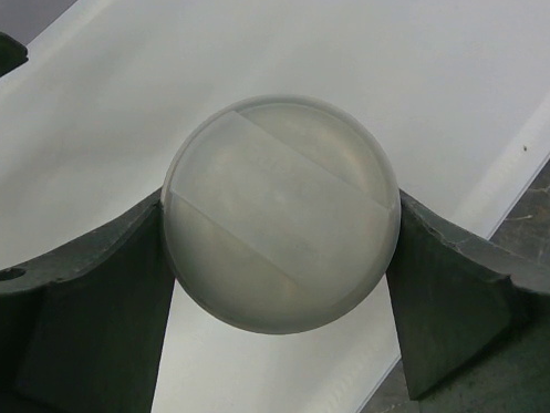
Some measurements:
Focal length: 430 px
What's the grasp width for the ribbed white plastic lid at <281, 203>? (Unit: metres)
Looks like 0.063 m.
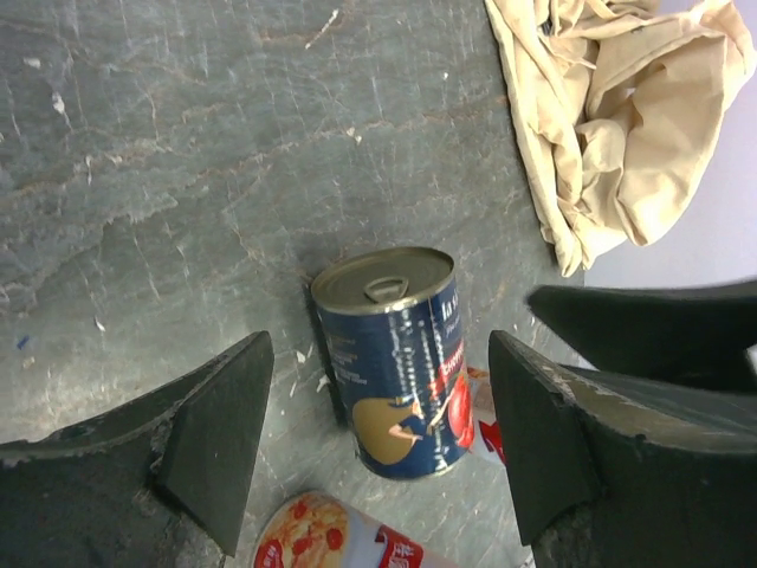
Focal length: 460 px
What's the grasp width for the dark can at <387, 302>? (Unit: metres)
Looks like 0.067 m.
